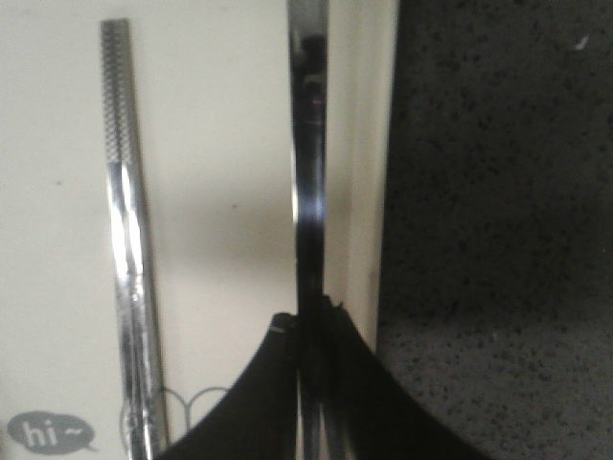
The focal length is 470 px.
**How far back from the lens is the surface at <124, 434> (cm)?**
17.0 cm.

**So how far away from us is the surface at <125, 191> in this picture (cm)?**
14.9 cm.

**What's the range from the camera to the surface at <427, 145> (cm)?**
14.1 cm.

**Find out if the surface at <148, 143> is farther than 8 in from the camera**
No.

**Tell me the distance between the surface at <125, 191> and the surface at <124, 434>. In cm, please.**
8.9 cm.

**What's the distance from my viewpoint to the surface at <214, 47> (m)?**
0.138 m.

